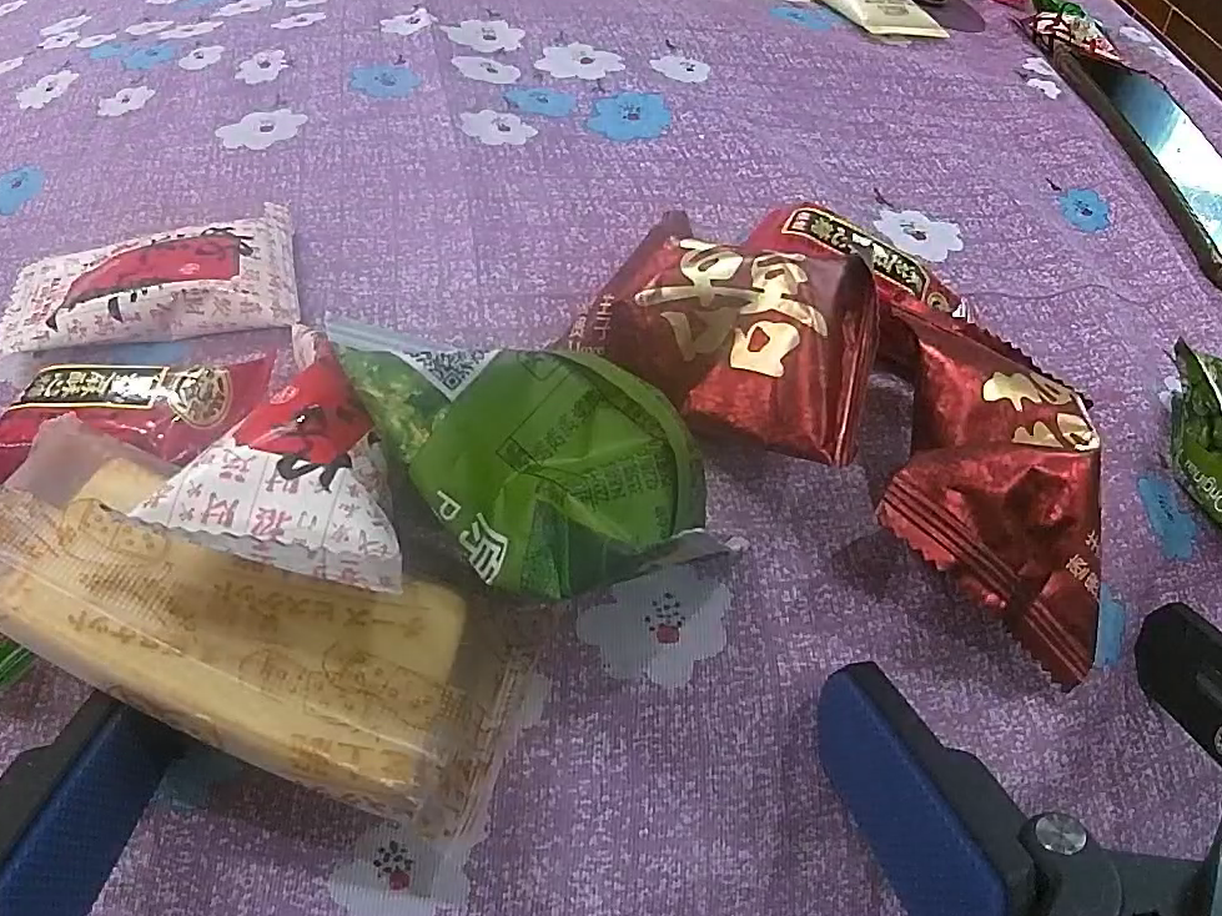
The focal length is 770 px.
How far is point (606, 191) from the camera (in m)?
0.187
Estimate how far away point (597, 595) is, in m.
0.123
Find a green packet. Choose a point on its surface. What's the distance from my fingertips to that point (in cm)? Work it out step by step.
Where the fingertips would meet: at (497, 645), depth ≈ 13.1 cm
Green packet: at (562, 471), depth ≈ 10.1 cm
Forward = object depth − fingertip depth = 10.1 − 13.1 = -3.0 cm
Right of the fingertips ≈ 0.9 cm
Down from the fingertips ≈ -3.1 cm
Straight-line distance = √(forward² + right² + down²) = √((-3.0)² + 0.9² + (-3.1)²) = 4.4 cm
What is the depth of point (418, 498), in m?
0.106
